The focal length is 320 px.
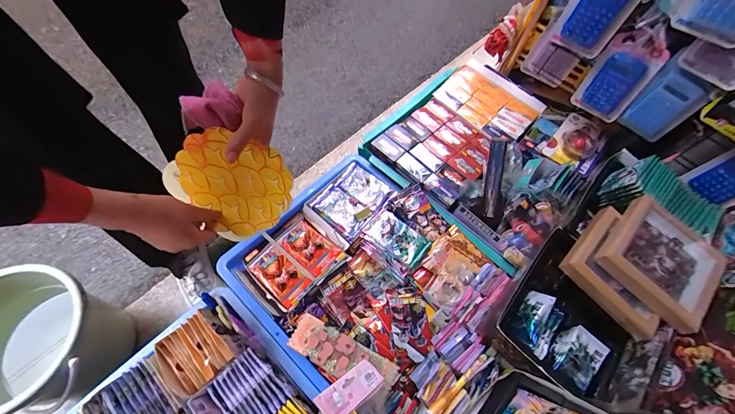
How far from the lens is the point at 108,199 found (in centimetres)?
34.9

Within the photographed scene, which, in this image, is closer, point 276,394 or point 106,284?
point 276,394

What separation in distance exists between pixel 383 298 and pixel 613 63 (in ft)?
1.943

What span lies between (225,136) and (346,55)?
0.979m

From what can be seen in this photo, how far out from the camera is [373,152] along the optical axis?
0.716 meters

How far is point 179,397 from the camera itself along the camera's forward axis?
469mm

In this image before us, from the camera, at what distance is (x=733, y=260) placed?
20.18 inches

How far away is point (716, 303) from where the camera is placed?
1.573ft

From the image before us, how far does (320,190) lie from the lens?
0.701 metres

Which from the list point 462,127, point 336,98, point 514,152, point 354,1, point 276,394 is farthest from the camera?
point 354,1

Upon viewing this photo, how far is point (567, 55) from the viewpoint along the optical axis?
625 millimetres

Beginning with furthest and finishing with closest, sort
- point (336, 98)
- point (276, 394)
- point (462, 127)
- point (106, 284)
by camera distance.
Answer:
point (336, 98) → point (106, 284) → point (462, 127) → point (276, 394)

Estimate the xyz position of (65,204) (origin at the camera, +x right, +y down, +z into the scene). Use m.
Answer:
(-0.289, -0.003, 0.311)

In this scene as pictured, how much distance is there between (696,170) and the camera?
608mm

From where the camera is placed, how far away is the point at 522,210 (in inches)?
24.39

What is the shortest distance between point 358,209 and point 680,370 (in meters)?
0.549

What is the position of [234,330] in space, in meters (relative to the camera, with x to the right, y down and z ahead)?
(-0.214, 0.198, 0.522)

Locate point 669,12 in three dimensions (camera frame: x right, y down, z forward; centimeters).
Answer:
(45.3, -29.1, 48.6)

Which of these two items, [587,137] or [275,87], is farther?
[587,137]

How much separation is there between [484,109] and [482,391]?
0.596m

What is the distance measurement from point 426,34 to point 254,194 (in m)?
1.208

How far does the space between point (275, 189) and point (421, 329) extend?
1.098ft

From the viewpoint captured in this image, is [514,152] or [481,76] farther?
[481,76]
